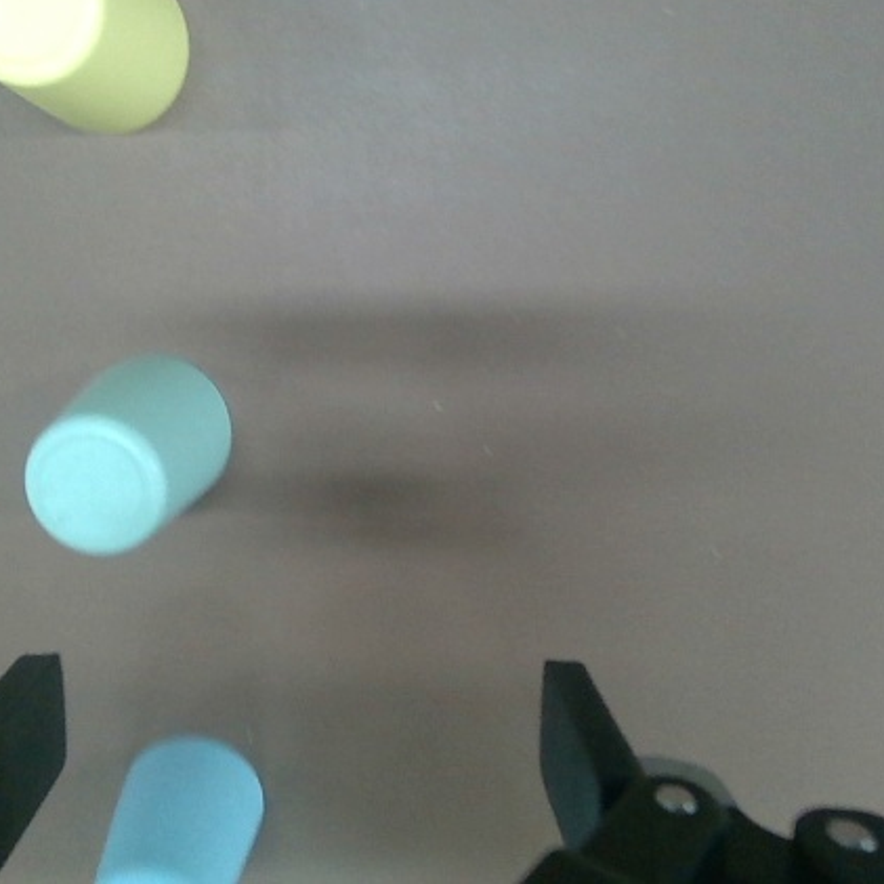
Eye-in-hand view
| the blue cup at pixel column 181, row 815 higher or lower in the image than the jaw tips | Lower. |
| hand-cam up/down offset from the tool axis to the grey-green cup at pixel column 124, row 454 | Up by 1.8 cm. |
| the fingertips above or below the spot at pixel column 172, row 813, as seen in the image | Above. |
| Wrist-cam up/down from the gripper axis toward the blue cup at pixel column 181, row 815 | Down. |
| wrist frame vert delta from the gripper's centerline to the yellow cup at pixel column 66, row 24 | Up by 16.8 cm. |
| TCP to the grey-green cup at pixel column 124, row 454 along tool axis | 13.8 cm. |
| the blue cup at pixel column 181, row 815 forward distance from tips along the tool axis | 20.7 cm. |
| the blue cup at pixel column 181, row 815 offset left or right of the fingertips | Left by 7.5 cm. |
